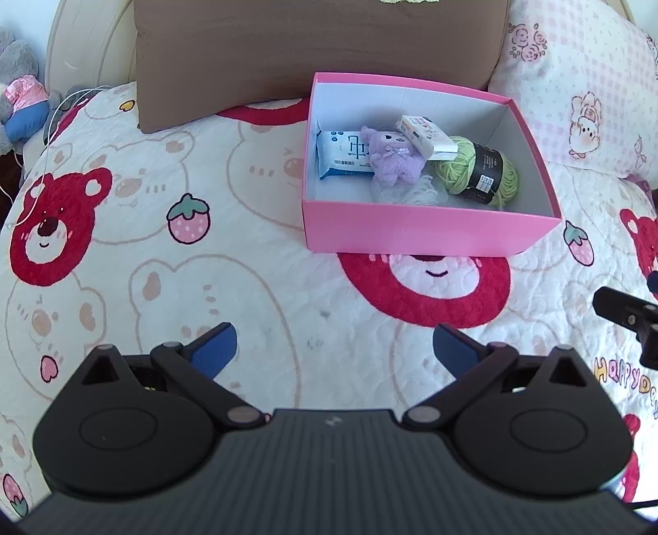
In the actual world, point (297,103) is how far from point (337,214)? Answer: ~11.0 inches.
Which sits closer to the camera, point (329,48) or point (469,238), in this frame? Answer: Point (469,238).
Measure point (329,48) to point (142,350), straight line. Answer: ~18.6 inches.
From point (469,238), how far is point (146,34)? Answer: ~22.2 inches.
If I'm looking through this camera, how far away is point (142,350)? Answer: ~11.5 inches.
Tell me which of point (253,140) and point (337,214) sits nearer to the lens. Answer: Point (337,214).
Estimate the camera's range to point (146,34). Answer: ~13.0 inches.
